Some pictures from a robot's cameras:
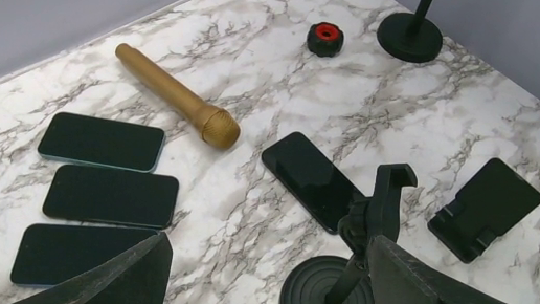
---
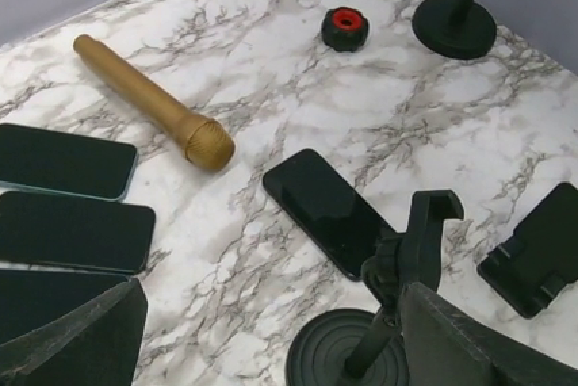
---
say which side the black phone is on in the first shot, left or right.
Left.
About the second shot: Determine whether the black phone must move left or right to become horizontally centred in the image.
Right.
